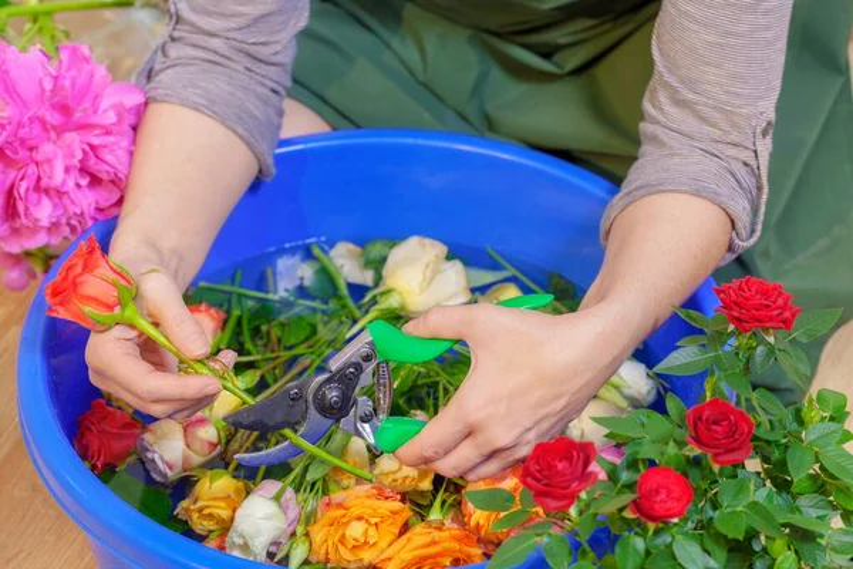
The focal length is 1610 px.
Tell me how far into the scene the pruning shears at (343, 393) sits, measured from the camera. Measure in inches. around 37 in
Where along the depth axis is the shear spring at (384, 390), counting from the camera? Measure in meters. around 0.97 m
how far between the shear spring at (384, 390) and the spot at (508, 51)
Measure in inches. around 16 in
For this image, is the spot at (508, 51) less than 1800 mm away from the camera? yes
